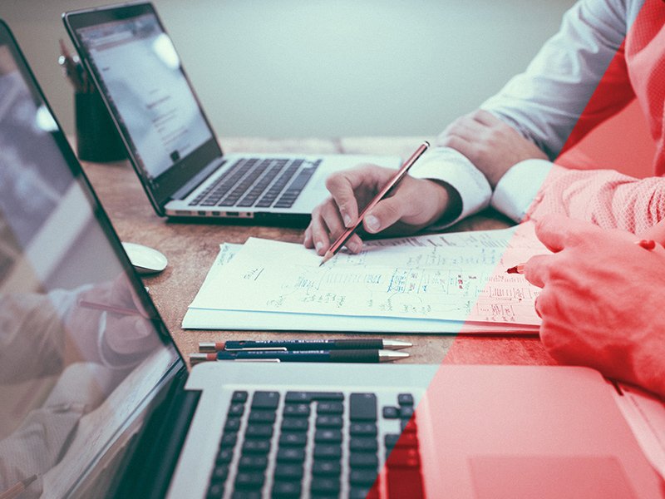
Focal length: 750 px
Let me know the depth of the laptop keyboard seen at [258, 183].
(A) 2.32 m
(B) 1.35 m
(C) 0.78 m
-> C
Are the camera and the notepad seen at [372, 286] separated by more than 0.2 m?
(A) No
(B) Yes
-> B
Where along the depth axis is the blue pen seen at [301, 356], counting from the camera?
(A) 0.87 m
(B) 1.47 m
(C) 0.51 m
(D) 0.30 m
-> C
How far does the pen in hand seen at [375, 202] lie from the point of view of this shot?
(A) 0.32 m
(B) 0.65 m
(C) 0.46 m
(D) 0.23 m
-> B
